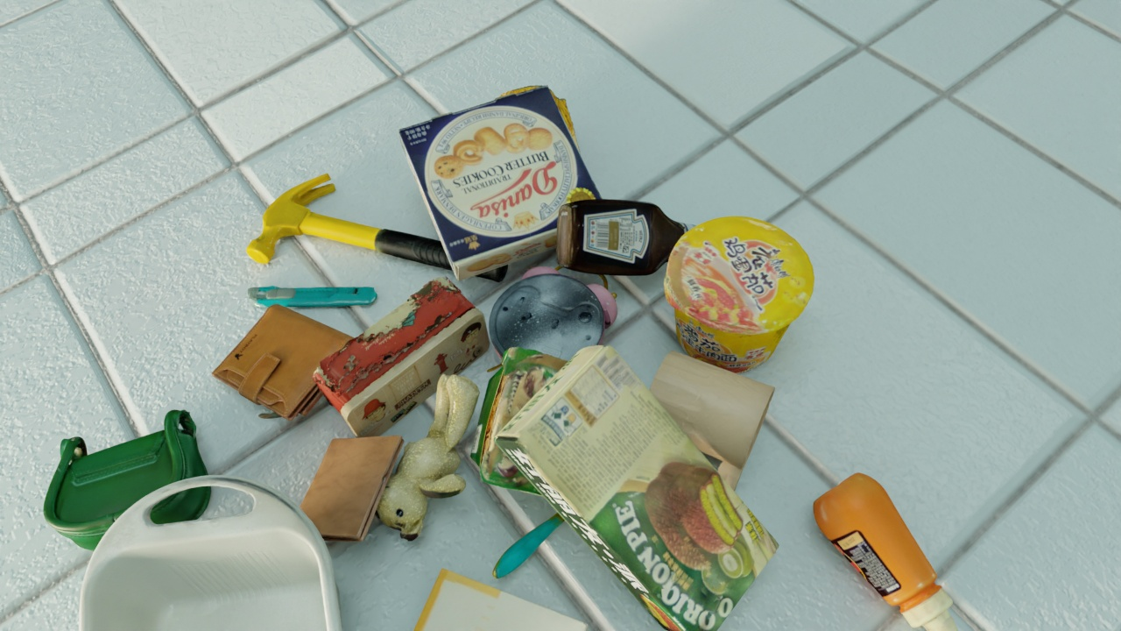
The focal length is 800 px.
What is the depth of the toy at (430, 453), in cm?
75.1
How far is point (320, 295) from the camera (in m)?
0.896
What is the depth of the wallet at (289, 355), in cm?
83.5
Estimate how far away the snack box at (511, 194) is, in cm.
89.0
